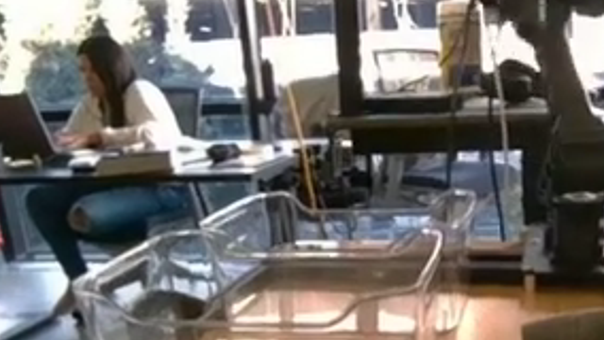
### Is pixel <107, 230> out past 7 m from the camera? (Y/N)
N

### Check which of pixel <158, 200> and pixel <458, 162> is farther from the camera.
pixel <158, 200>

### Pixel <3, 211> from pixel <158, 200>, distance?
approx. 1.41 m

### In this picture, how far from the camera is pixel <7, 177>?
approx. 2.43 m

